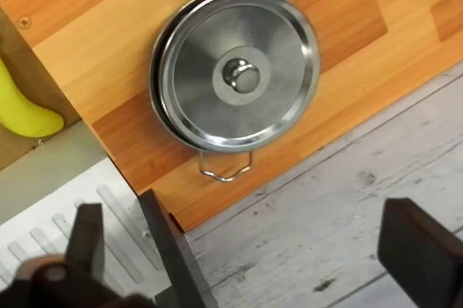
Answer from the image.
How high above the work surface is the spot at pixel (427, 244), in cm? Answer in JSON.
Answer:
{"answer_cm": 22.0}
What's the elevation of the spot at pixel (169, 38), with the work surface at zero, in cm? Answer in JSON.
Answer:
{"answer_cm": 3.4}
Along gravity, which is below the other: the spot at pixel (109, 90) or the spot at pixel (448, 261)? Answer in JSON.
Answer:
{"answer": "spot at pixel (109, 90)"}
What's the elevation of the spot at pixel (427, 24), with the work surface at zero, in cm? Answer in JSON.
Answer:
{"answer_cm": 0.0}
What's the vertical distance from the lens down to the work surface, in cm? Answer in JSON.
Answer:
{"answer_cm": 31.8}
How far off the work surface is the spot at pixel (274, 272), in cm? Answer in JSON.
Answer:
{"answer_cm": 8.1}
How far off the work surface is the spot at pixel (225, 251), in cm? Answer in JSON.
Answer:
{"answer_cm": 4.2}
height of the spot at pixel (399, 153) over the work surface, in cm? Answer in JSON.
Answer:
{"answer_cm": 5.0}
